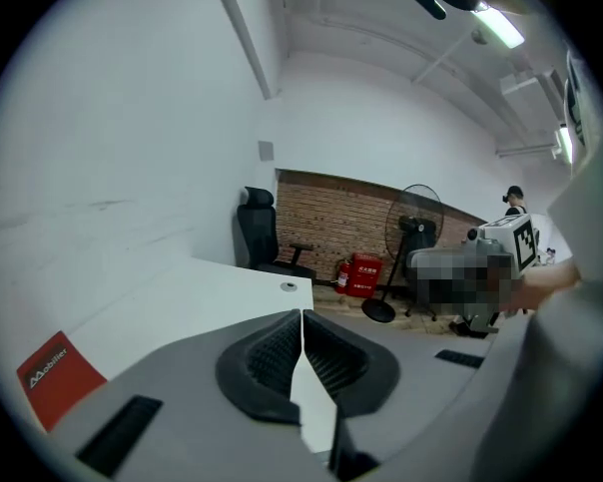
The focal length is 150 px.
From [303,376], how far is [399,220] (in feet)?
4.852

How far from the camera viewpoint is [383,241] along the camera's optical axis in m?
1.844

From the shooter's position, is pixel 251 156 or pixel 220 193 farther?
pixel 251 156

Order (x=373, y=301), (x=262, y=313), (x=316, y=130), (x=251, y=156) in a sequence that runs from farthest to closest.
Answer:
(x=373, y=301) > (x=316, y=130) > (x=251, y=156) > (x=262, y=313)

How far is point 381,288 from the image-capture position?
77.82 inches

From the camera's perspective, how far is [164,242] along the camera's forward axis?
1.538ft

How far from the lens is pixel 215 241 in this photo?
0.865m

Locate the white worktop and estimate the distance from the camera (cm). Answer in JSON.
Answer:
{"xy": [200, 304], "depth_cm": 38.0}

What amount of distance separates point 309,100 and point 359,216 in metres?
1.479

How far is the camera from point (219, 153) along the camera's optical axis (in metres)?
0.730

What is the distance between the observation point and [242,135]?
0.941 m

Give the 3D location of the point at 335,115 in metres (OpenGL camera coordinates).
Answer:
(0.384, 1.383, -1.349)

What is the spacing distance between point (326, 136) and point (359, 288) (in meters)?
1.818

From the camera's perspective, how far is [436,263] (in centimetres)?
14.4

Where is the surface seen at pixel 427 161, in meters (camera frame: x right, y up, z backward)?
(1.591, 0.999, -1.438)

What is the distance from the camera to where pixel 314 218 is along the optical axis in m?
1.806

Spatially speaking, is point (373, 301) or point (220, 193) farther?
point (373, 301)

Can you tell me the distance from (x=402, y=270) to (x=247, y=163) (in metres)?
2.230

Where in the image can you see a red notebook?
(60, 378)
